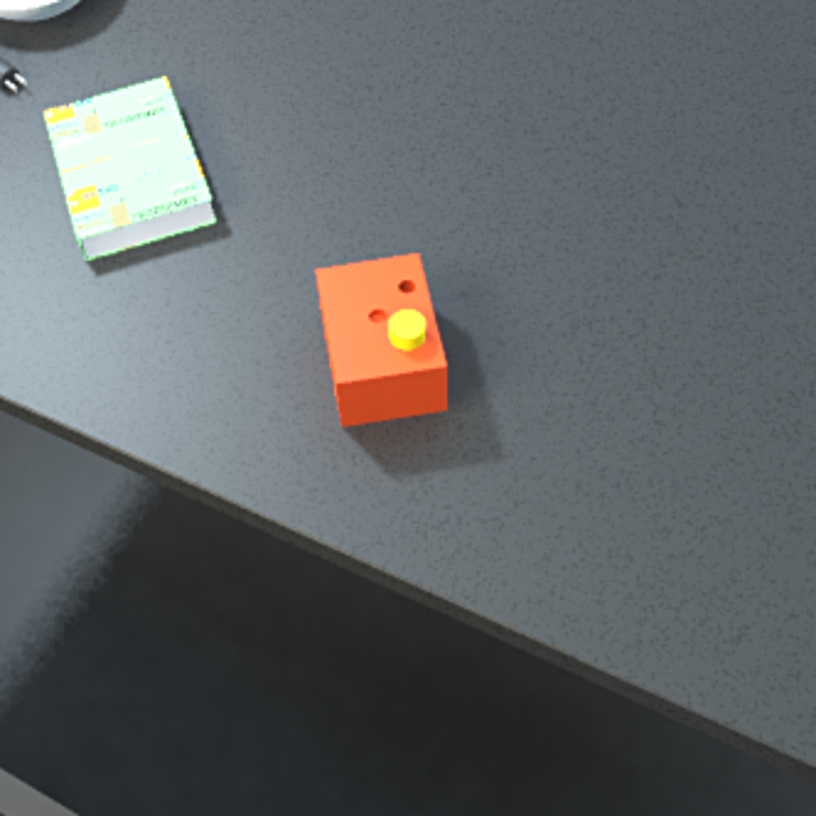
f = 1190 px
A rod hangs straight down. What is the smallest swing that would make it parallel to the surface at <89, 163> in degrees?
90°

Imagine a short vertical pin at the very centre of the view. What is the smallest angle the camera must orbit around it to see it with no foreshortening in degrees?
56°

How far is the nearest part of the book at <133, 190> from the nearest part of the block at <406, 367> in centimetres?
15 cm

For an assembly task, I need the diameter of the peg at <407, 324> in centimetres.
3 cm

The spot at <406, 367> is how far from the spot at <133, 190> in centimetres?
35 cm

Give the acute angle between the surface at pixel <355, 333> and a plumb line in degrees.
89°

